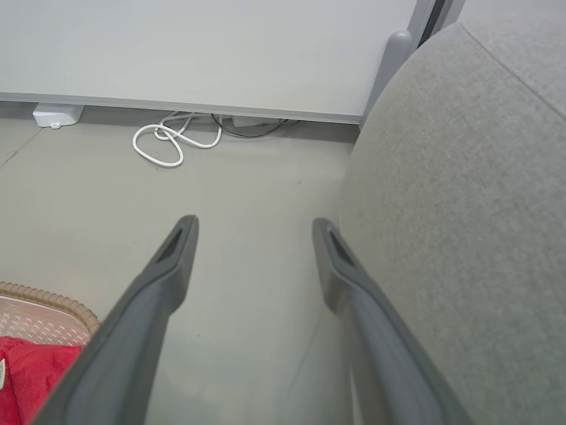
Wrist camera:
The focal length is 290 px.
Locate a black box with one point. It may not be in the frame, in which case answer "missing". missing
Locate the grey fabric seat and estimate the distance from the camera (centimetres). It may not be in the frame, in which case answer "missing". column 501, row 207, 13.3 centimeters
